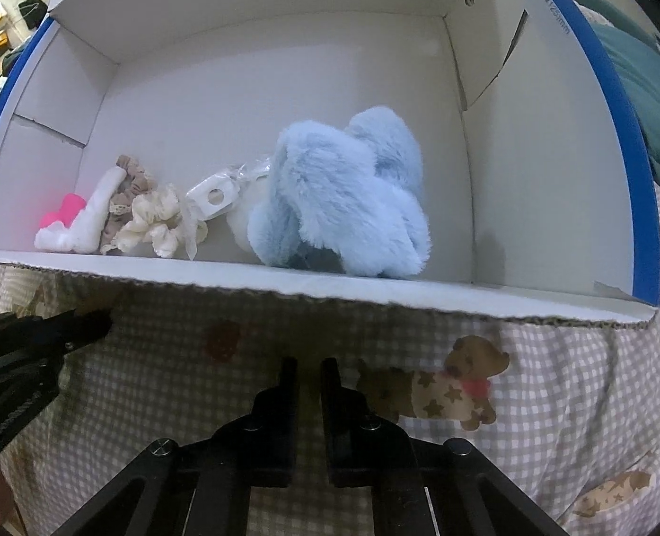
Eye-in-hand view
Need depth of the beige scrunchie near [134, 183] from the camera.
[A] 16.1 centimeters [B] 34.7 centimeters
[A] 16.1 centimeters
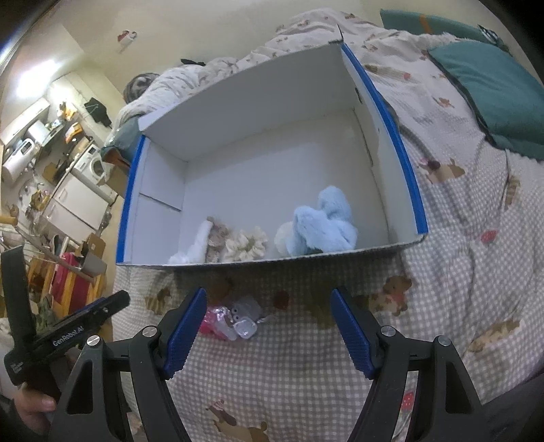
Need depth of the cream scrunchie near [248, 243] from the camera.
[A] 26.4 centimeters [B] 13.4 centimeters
[A] 26.4 centimeters
